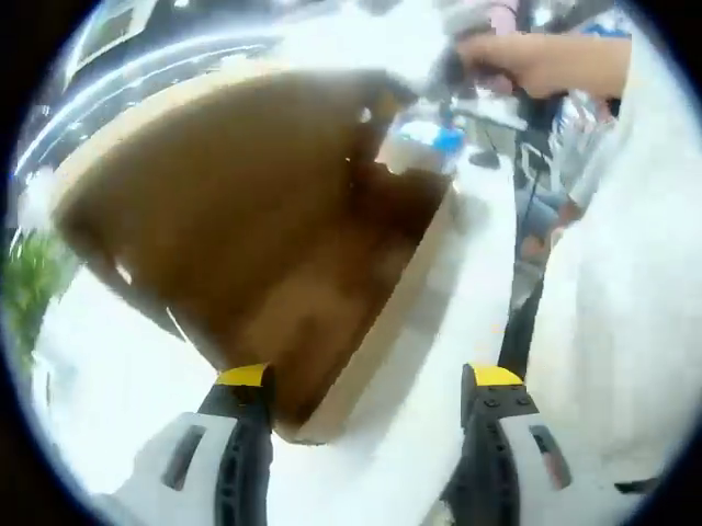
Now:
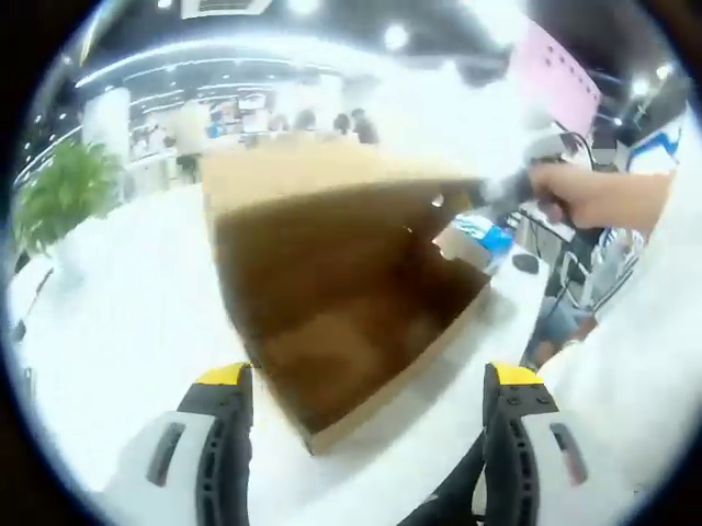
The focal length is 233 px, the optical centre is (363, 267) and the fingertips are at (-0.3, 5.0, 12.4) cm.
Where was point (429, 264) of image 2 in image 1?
[380, 187]
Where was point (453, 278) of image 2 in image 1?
[412, 193]
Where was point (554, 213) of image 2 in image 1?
[501, 86]
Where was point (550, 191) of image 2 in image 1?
[487, 63]
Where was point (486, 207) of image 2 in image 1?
[419, 102]
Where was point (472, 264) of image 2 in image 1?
[426, 170]
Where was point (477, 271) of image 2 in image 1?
[435, 175]
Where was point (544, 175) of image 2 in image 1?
[475, 48]
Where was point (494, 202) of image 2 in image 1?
[425, 92]
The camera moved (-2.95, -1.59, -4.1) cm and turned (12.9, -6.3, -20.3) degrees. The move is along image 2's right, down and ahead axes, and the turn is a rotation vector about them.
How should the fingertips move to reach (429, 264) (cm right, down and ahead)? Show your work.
Match in image 1: (380, 187)
Lens distortion: small
With the camera's turn undone = (380, 187) rotated by (-12.9, 6.3, 20.3) degrees = (421, 255)
Disparity in y = 255 - 264 = -9 px, too small to triangulate
Estimated depth: about 35.7 cm
Right of the camera: about 10.4 cm
Down from the camera: about -0.4 cm
Offset = (right, down, depth) - fingertips = (10.4, -0.4, 35.7) - (-0.3, 5.0, 12.4) = (10.7, -5.4, 23.3) cm
Would closing now pinch that exact spot? no
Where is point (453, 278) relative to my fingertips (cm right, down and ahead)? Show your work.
Match in image 1: (412, 193)
Lens distortion: small
With the camera's turn undone = (412, 193) rotated by (-12.9, 6.3, 20.3) degrees = (451, 271)
Disparity in y = 271 - 278 = -7 px, too small to triangulate
Estimated depth: about 33.7 cm
Right of the camera: about 13.8 cm
Down from the camera: about 1.8 cm
Offset = (right, down, depth) - fingertips = (13.8, 1.8, 33.7) - (-0.3, 5.0, 12.4) = (14.1, -3.2, 21.3) cm
Would closing now pinch that exact spot? no
